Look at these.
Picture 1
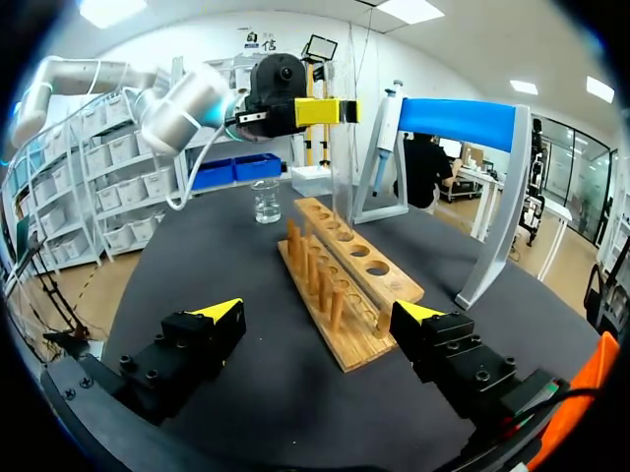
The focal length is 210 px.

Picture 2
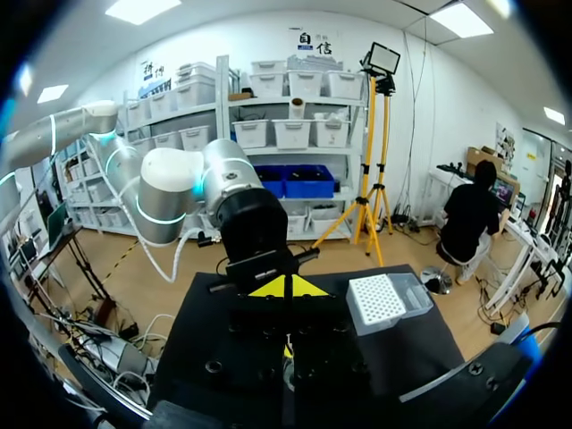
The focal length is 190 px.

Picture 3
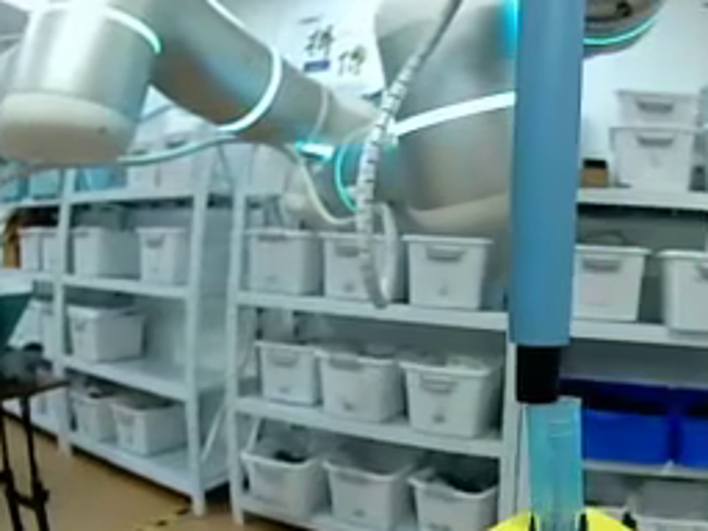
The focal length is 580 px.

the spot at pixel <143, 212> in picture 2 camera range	24 cm
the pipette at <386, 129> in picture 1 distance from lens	32 cm
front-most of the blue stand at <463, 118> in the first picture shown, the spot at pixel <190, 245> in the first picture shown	The blue stand at <463, 118> in the first picture shown
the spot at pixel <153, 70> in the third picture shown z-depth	46 cm
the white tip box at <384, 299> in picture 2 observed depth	34 cm
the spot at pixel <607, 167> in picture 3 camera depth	182 cm
